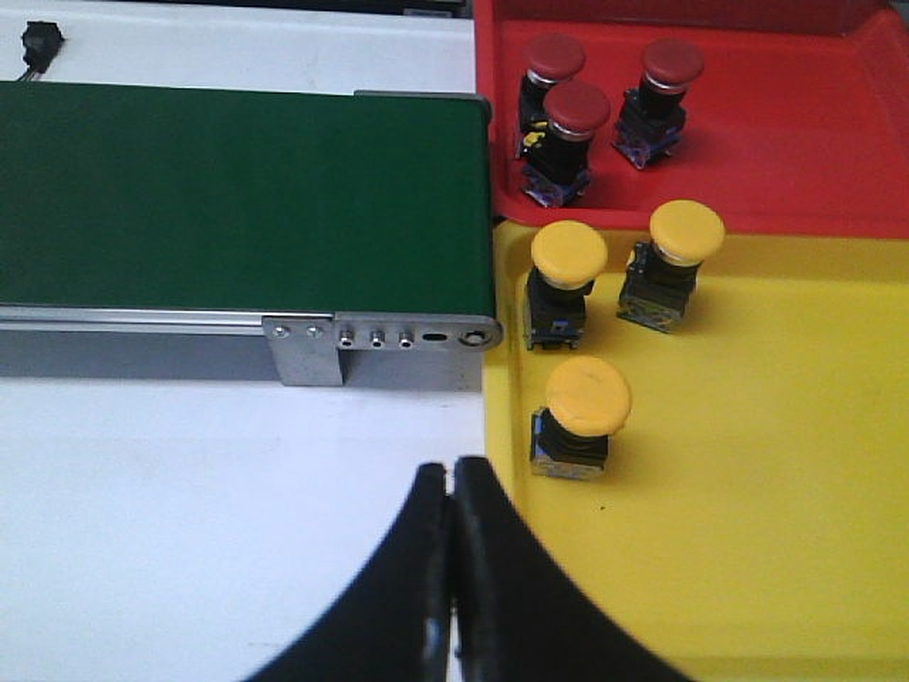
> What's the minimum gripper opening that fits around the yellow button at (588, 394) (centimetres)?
It's about 3.6 cm across.
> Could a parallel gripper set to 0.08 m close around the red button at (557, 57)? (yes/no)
yes
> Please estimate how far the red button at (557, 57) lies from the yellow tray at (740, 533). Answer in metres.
It's about 0.282 m.
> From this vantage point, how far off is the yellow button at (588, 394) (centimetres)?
It's about 30.4 cm away.
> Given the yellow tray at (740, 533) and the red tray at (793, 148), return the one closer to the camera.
The yellow tray is closer.
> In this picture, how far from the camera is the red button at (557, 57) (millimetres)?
417 mm or so.
